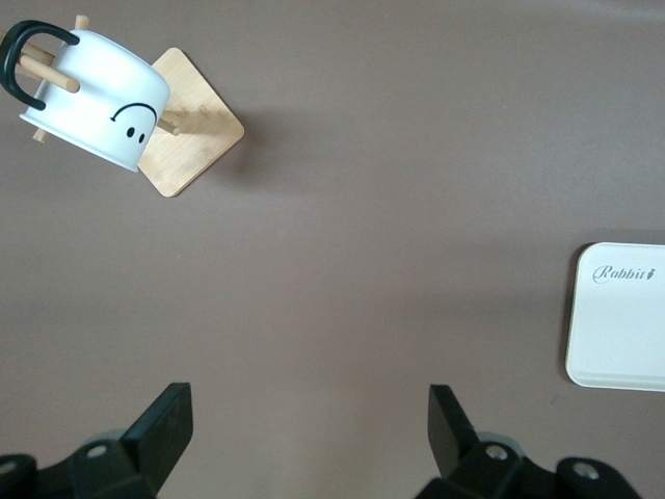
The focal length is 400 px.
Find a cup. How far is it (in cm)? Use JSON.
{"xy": [109, 119], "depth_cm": 32.3}
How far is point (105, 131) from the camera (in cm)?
32.3
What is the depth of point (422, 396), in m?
0.632
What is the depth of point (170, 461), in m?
0.135
